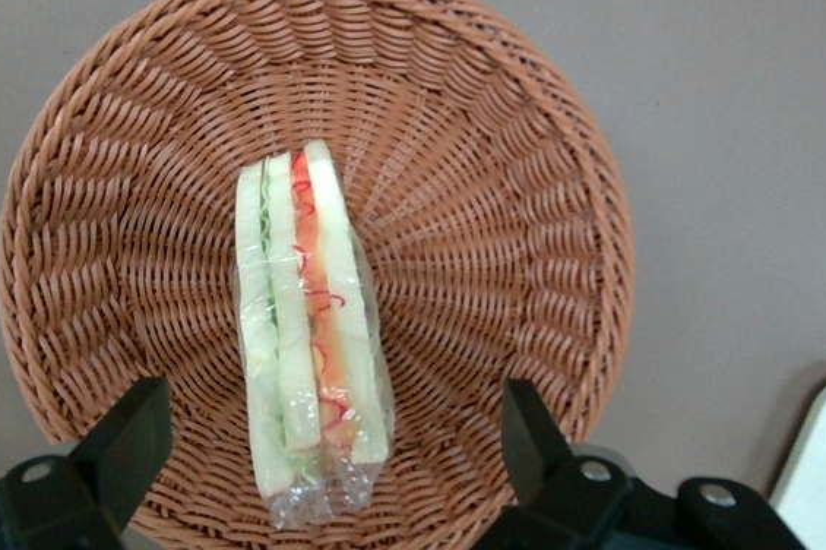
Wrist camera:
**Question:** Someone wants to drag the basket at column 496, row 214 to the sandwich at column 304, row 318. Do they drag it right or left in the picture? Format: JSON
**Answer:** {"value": "left"}

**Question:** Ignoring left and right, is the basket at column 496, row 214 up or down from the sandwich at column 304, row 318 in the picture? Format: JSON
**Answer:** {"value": "up"}

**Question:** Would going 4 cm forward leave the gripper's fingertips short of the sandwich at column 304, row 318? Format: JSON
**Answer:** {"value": true}

